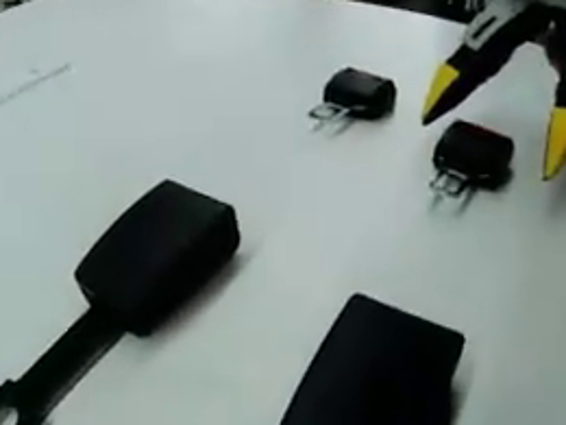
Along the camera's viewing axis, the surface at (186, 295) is 0.208 meters out.
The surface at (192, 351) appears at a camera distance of 0.188 meters.
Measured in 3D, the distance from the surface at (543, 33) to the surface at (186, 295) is 0.315 meters.
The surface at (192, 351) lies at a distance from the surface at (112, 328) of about 0.039 meters.
